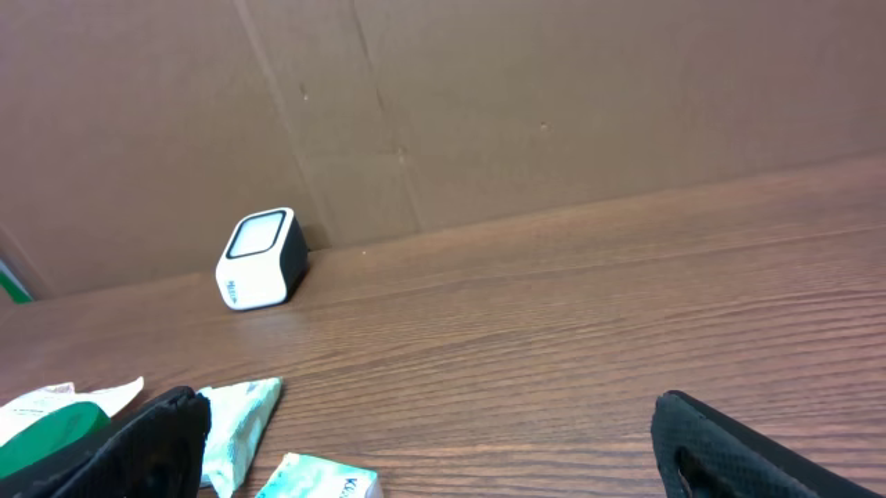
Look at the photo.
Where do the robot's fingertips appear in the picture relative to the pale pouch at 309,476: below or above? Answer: In the picture, the robot's fingertips are above the pale pouch at 309,476.
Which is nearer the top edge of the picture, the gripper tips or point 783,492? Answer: The gripper tips are closer to the top edge than point 783,492.
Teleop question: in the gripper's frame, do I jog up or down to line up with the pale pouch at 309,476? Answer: It's down in the gripper's frame.
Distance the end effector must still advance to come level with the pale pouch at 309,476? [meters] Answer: Around 0.122m forward.
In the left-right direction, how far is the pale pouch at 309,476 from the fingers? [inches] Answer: 3.2in to the left, approximately.
